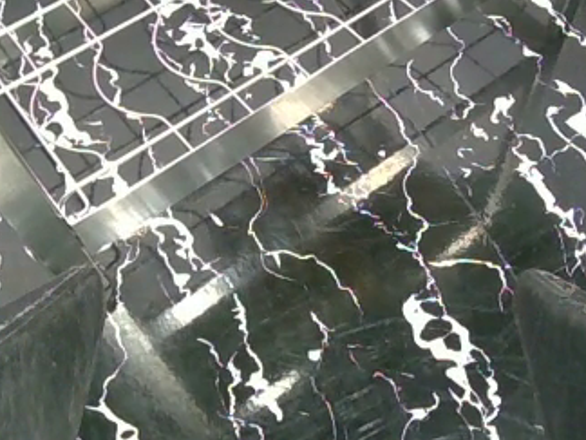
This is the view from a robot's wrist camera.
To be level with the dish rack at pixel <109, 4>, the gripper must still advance 33 centimeters.
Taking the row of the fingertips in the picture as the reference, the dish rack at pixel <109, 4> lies above it.
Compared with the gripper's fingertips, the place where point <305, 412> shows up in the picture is lower.
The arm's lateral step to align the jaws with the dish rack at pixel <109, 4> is 15 centimeters left.
